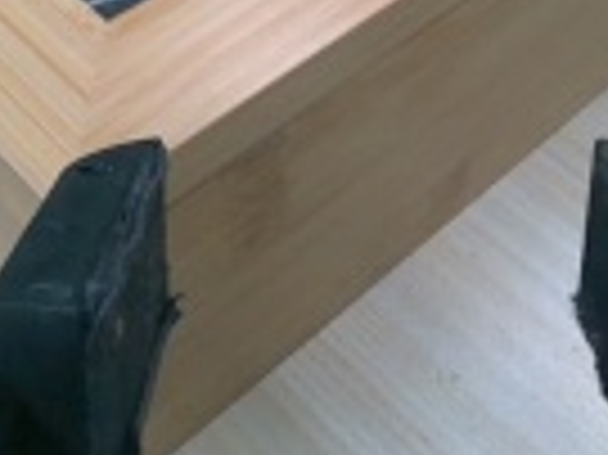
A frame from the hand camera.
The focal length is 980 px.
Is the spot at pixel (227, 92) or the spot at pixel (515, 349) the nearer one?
The spot at pixel (227, 92).
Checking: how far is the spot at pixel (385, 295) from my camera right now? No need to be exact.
21cm.
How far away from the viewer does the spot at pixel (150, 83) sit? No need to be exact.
13cm.
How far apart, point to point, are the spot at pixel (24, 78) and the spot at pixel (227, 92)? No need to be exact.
3cm.
